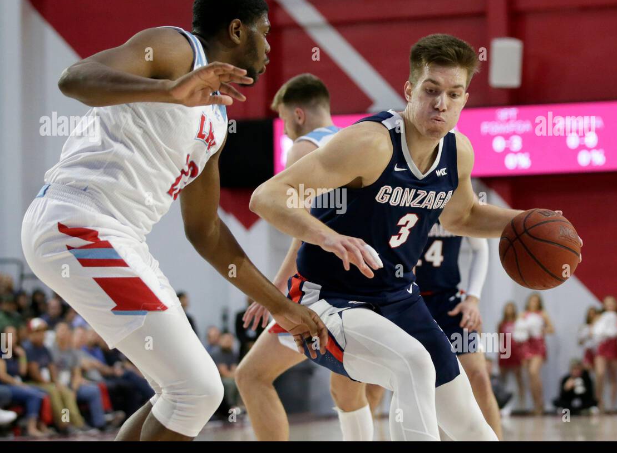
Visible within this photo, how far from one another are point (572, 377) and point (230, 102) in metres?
9.10

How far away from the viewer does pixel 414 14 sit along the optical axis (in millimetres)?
11669

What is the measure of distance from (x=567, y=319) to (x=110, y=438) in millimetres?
6343

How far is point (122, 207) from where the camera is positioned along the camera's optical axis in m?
2.77

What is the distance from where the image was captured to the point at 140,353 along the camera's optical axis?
8.69 feet

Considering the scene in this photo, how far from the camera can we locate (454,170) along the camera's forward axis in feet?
10.9

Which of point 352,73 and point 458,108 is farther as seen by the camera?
point 352,73

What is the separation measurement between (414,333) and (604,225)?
8.68m

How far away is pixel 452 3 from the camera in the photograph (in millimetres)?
11570

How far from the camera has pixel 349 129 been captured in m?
3.13

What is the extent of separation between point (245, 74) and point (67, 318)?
747 cm

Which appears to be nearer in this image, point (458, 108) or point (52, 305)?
point (458, 108)

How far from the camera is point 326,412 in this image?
34.5 feet

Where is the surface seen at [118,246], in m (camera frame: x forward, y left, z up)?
(2.66, 0.60, -0.06)

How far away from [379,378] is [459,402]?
32cm

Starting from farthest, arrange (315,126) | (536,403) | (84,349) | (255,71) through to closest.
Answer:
(536,403), (84,349), (315,126), (255,71)

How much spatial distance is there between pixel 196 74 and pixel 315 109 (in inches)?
88.5

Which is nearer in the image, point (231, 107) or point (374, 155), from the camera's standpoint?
point (374, 155)

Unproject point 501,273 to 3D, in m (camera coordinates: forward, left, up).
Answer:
(10.91, -2.53, -0.61)

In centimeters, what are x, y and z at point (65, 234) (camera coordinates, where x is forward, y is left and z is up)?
(263, 76, -2)

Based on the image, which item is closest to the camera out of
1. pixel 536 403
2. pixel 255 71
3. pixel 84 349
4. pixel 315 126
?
pixel 255 71

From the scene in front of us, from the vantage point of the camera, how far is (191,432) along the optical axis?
2.73 meters

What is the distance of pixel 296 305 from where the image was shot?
9.93 ft
